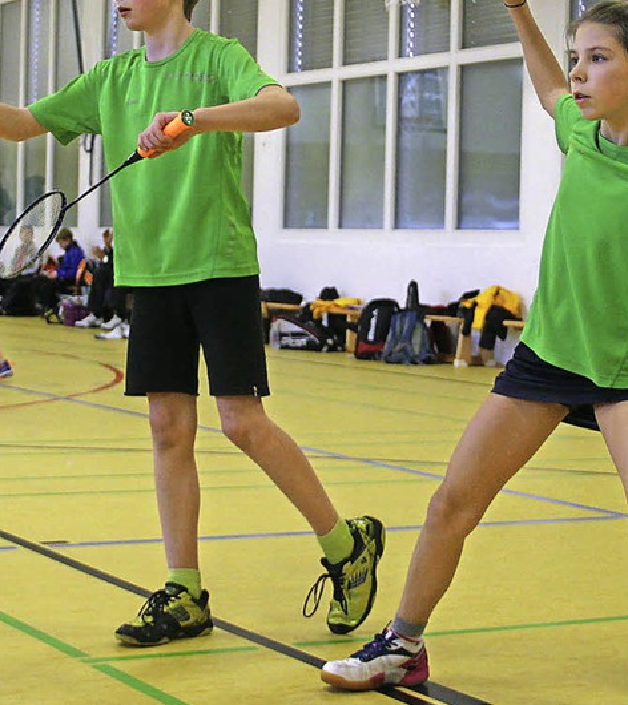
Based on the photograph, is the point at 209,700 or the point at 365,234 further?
the point at 365,234

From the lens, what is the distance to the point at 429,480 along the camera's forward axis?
23.3ft

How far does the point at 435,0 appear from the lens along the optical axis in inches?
646

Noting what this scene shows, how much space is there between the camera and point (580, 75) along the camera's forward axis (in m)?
3.28

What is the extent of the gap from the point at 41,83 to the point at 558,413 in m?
22.1

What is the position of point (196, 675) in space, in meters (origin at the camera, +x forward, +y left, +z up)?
(3.64, 0.28, -0.78)

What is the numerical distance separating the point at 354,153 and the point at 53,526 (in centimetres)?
1269

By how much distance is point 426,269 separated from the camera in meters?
16.5

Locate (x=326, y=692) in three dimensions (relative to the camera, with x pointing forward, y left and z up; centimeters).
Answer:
(353, -3, -79)

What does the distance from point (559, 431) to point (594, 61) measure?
6.17 m

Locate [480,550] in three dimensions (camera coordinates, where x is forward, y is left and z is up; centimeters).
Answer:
(530, -58, -69)

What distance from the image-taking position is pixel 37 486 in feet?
21.5

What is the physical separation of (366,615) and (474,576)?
802 millimetres

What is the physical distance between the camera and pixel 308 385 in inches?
489

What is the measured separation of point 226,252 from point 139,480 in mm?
3044

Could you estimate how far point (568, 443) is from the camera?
8677 mm

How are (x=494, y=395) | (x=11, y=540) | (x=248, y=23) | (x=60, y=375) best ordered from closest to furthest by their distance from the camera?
1. (x=494, y=395)
2. (x=11, y=540)
3. (x=60, y=375)
4. (x=248, y=23)

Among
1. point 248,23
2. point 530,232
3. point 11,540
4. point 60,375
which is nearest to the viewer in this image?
point 11,540

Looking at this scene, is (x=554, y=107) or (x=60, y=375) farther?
(x=60, y=375)

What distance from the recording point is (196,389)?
4114 millimetres

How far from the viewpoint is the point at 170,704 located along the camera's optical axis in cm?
338

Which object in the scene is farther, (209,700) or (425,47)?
(425,47)

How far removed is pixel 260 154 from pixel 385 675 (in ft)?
52.9
